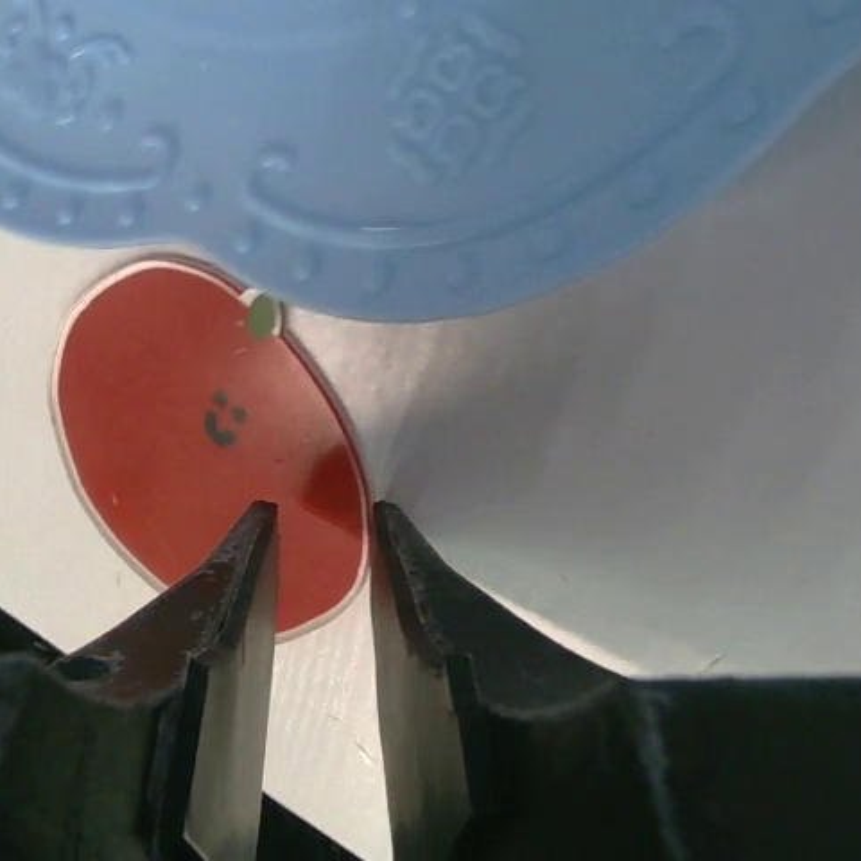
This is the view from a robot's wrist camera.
Question: Which direction, left or right, aligns the end effector with the red disc at (203, 426)?
Answer: left

Question: In gripper-forward terms, how far away is the red disc at (203, 426) from the tips?
Answer: 2.5 centimetres

